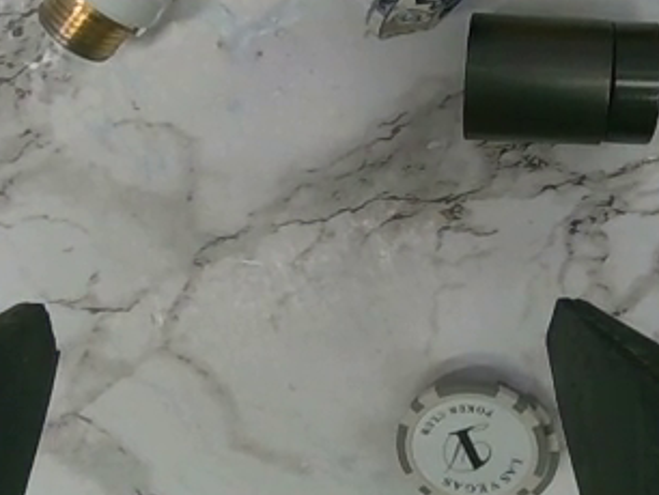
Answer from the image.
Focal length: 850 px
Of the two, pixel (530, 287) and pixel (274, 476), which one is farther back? pixel (274, 476)
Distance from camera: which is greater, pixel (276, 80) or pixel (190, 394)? pixel (190, 394)
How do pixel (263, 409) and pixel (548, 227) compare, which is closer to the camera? pixel (548, 227)
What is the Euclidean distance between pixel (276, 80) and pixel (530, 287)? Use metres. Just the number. 0.083
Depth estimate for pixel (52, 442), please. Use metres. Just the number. 0.269
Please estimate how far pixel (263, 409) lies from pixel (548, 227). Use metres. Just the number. 0.098
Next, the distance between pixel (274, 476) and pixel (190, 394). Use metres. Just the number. 0.036
